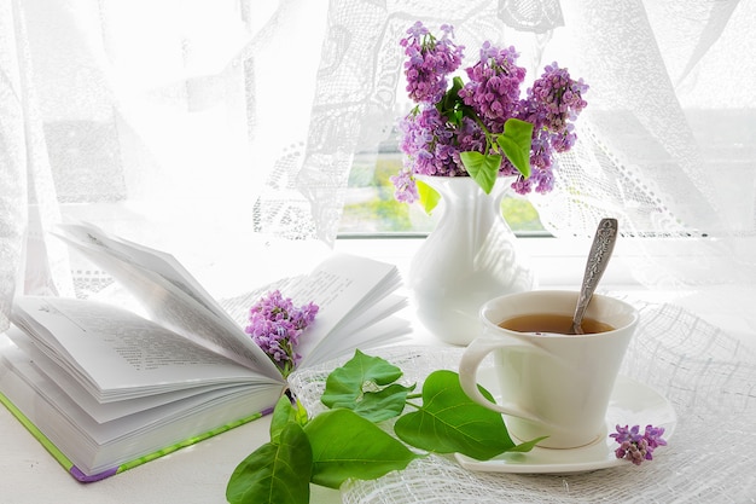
Depth reading at the white teacup at x=551, y=366? Reply in plain English.
Answer:
Looking through the camera, the white teacup at x=551, y=366 is about 75.5 centimeters away.
The white saucer at x=598, y=452 to the white teacup at x=551, y=366, how far? Reply in plain English.
Answer:
The white teacup at x=551, y=366 lies at a distance from the white saucer at x=598, y=452 of about 6.4 centimeters.
Can you measure the large green leaf on table at x=453, y=421 to the silver spoon at x=594, y=268? Reply in plain English.
Answer:
The actual distance between the large green leaf on table at x=453, y=421 and the silver spoon at x=594, y=268 is close to 14.3 centimeters.
What is the distance between point x=383, y=380 and point x=730, y=25, measured point to point? Reply in plain English.
Answer:
Straight-line distance, point x=383, y=380 to point x=730, y=25: 41.3 centimeters.
For this image, determine the depth of the silver spoon at x=594, y=268. Reply in plain English.
Answer:
The camera is separated from the silver spoon at x=594, y=268 by 81.6 centimeters.
Looking at this photo, what's the depth of the white saucer at x=598, y=452? Reply in plain English.
Answer:
From the look of it, the white saucer at x=598, y=452 is 76.6 centimeters from the camera.
depth of the large green leaf on table at x=453, y=421
Reply in plain English.
Answer:
The large green leaf on table at x=453, y=421 appears at a camera distance of 76.8 centimeters.
Does point x=383, y=380 lie beyond 38 centimeters of the camera?
Answer:
yes
